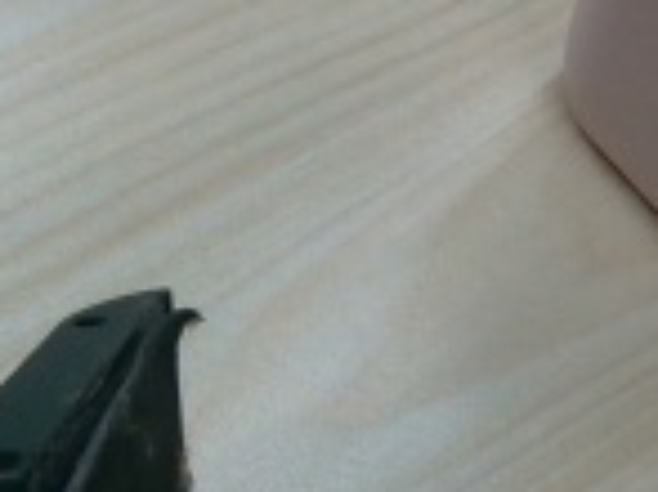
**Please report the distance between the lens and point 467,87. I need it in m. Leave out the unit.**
0.20

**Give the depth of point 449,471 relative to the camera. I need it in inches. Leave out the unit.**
6

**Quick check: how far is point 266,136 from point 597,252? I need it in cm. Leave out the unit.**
7

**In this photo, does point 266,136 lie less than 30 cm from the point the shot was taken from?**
yes

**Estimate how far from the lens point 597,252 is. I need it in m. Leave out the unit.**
0.18

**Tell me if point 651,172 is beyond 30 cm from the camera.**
no

